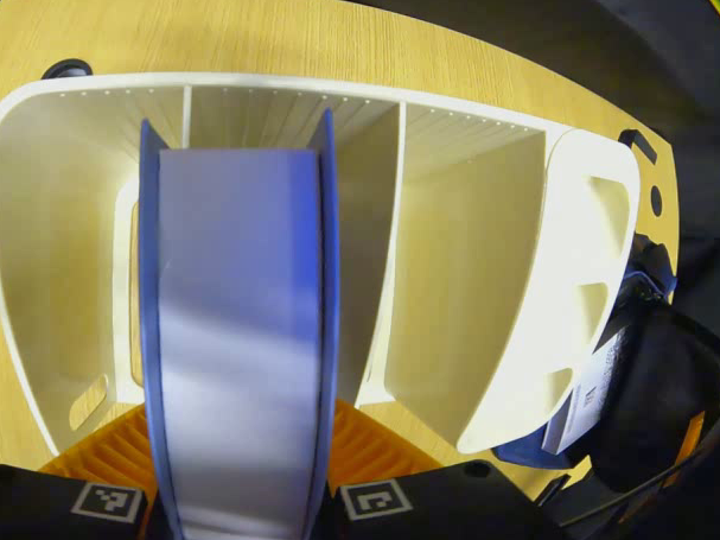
Determine whether point (13, 36) or point (393, 173) is closer to the camera. Tell me briefly.
=> Point (393, 173) is nearer.
Is point (510, 4) nearer the camera than point (166, 261), or is it the reverse? Tell me briefly.
=> Point (166, 261), by the look of it.
What's the camera's distance to point (369, 220)? Tell me briefly.
=> Point (369, 220) sits about 0.165 m away.
Give the 3D distance separating point (57, 349) and point (369, 220). Tell me briefly.
=> I get 0.186 m.
What's the distance from my viewpoint to point (210, 44)? Tell me briefly.
=> 0.265 m, roughly.
